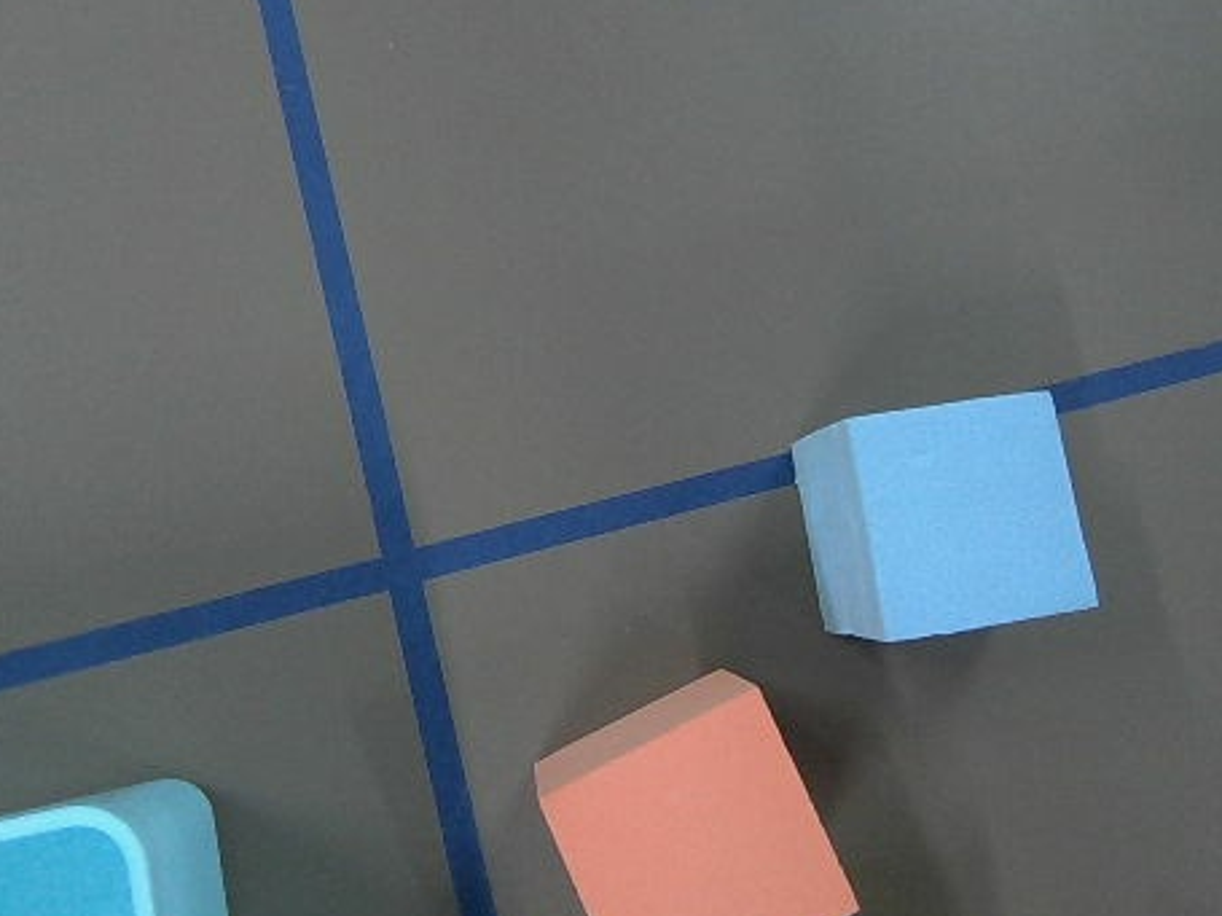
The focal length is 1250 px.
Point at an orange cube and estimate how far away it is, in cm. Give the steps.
Position in the image: (694, 836)
Edge pixels: (577, 891), (807, 787)
Apparent span = √((807 - 577)² + (891 - 787)²) = 252 px
True span ≈ 6.3 cm
Depth = focal length × true span / apparent span = 1250 × 6.3 / 252 = 31.2 cm
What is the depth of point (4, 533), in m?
0.363
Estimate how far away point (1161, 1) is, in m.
0.436
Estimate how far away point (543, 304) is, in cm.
39.3
